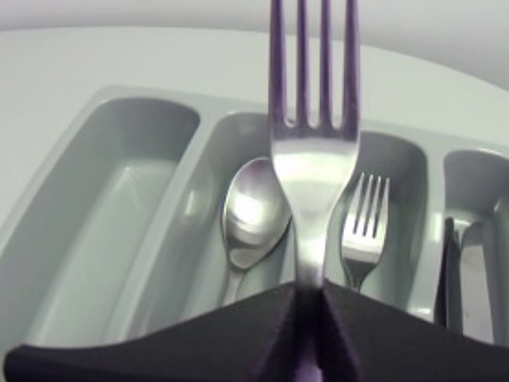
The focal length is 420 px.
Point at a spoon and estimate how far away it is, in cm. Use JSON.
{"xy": [254, 217], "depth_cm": 23.8}
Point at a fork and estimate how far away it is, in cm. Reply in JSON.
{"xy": [313, 146], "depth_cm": 9.8}
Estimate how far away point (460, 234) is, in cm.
25.9
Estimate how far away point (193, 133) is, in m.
0.248
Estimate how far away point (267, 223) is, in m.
0.240
